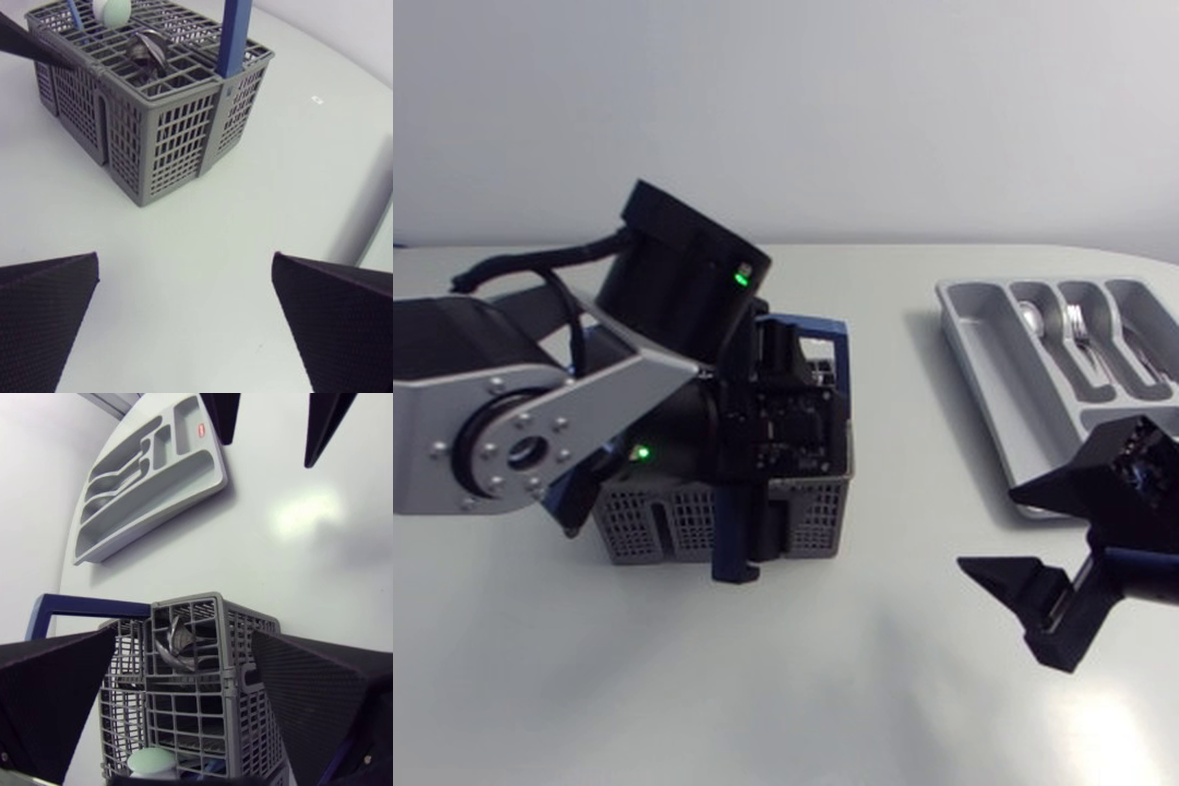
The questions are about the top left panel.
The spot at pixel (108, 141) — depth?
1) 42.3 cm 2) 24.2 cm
2) 24.2 cm

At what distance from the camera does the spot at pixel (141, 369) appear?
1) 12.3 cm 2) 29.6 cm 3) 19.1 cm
3) 19.1 cm

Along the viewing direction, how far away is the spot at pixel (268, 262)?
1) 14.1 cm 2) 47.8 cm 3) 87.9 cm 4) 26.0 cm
4) 26.0 cm

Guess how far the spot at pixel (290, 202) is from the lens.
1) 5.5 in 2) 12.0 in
2) 12.0 in

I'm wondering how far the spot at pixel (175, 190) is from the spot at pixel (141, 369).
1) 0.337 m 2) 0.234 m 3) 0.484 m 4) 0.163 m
4) 0.163 m

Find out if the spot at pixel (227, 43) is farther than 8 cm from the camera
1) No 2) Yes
2) Yes

